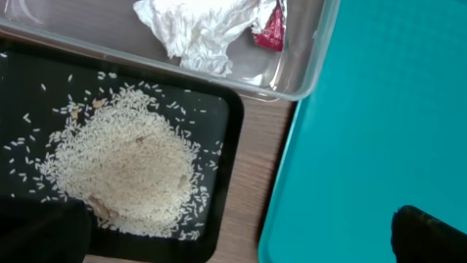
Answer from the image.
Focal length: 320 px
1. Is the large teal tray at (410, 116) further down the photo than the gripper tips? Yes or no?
No.
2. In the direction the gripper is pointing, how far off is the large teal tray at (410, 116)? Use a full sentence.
The approach-axis offset between the TCP and the large teal tray at (410, 116) is 28.5 centimeters.
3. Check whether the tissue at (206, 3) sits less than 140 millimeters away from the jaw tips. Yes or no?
no
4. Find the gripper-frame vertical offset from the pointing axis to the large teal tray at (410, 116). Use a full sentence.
In the end effector's frame, the vertical correction needed to align with the large teal tray at (410, 116) is 11.6 centimeters down.
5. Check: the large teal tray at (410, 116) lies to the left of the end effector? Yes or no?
no
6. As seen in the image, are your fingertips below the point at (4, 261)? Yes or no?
No.
